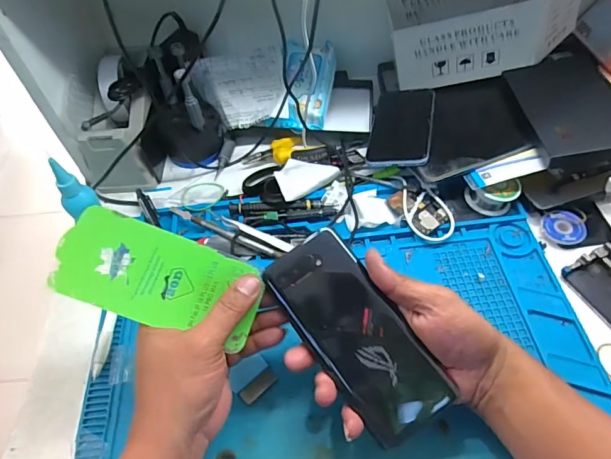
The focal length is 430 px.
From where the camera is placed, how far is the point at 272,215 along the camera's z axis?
1.649 feet

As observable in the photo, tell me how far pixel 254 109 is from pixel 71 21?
233 mm

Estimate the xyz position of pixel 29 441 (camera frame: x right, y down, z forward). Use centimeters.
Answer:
(-25.0, 19.2, 38.9)

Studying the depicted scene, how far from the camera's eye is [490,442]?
0.364 meters

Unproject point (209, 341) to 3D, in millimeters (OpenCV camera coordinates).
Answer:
(-70, 81, 313)

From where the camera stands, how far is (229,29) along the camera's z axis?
63.4 cm

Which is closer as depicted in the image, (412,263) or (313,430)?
(313,430)

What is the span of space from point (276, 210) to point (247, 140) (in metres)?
0.154

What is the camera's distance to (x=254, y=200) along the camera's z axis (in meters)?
0.521

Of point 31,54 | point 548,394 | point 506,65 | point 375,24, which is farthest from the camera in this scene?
point 375,24

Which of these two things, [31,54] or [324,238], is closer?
[324,238]

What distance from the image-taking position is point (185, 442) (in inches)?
11.82

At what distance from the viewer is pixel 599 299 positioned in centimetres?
43.4

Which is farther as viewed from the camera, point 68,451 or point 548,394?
point 68,451

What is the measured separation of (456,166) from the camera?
0.493 metres

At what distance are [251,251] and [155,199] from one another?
5.77 inches

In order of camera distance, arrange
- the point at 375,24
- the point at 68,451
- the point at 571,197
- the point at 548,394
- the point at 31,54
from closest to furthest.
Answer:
the point at 548,394 < the point at 68,451 < the point at 31,54 < the point at 571,197 < the point at 375,24

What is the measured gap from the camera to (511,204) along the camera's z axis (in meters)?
0.516

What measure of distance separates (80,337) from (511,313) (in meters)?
0.443

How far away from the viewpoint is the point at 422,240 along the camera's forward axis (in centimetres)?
49.0

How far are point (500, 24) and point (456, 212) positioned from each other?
23.3 centimetres

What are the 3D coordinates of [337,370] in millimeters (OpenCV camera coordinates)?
(25, 109, 335)

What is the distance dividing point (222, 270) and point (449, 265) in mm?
254
